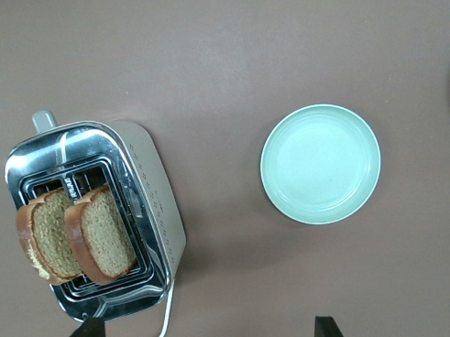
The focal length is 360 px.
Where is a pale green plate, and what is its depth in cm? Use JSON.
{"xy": [321, 163], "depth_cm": 59.8}
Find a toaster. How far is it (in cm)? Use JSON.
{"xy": [154, 195], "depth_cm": 47.2}
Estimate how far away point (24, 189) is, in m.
0.419
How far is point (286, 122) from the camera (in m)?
0.576
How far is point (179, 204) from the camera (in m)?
0.613
